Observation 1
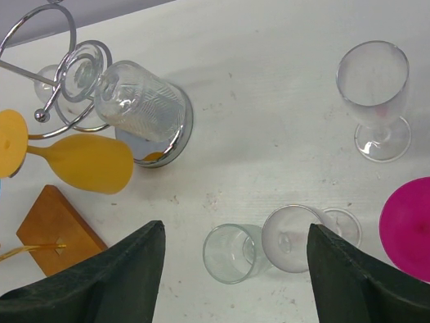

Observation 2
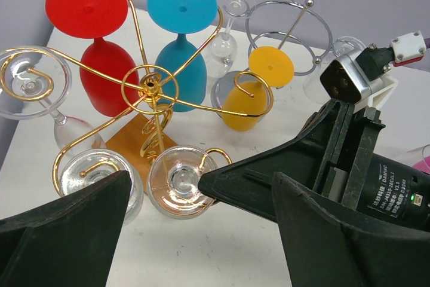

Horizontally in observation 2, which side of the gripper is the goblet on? left
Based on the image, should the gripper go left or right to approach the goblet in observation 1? right
